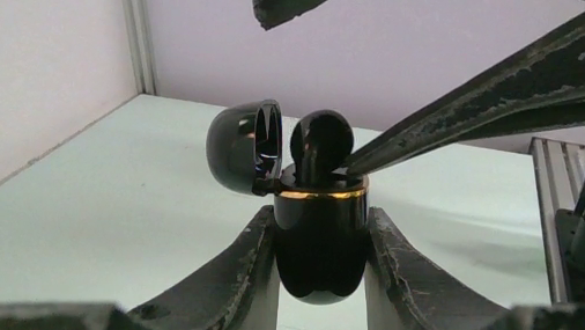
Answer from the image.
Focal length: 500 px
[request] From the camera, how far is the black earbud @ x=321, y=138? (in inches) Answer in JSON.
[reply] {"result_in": 4.5}
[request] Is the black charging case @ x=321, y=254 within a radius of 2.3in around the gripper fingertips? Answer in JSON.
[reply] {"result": true}
